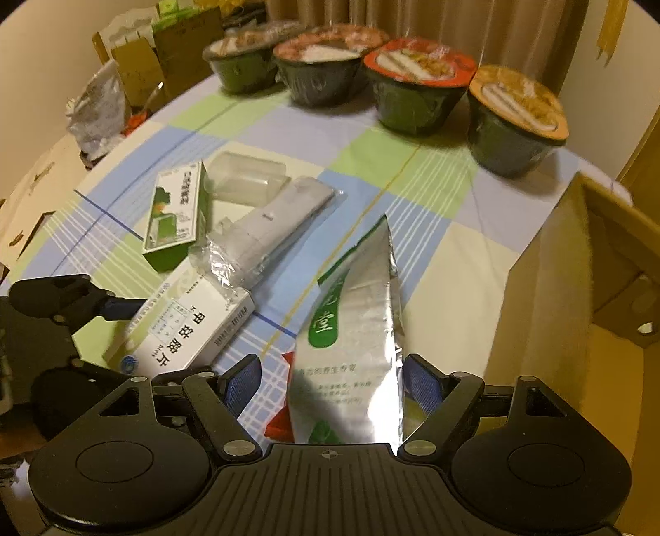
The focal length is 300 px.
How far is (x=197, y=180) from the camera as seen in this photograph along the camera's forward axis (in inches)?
11.01

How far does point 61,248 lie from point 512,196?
21.96 inches

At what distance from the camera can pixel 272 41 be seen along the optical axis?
13.87 inches

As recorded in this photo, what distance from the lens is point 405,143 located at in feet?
1.125

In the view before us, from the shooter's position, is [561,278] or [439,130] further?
[439,130]

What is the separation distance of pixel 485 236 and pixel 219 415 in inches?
11.22

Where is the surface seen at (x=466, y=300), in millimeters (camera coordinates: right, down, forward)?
(116, 13, 242)

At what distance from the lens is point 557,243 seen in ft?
0.501

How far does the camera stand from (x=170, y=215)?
0.258m

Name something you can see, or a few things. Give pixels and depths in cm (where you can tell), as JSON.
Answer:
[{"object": "green label", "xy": [324, 331]}, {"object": "brown cardboard box", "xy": [549, 289], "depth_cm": 14.5}]

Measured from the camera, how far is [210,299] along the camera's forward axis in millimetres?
221

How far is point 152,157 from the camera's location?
35.5cm

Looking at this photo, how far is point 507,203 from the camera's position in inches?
11.64

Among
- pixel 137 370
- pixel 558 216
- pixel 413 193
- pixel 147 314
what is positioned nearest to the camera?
pixel 558 216

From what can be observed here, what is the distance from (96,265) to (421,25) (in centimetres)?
135.1

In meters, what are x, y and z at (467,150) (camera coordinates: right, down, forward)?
(0.177, -0.172, 0.340)

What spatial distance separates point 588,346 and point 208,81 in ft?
2.121

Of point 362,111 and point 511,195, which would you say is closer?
point 511,195
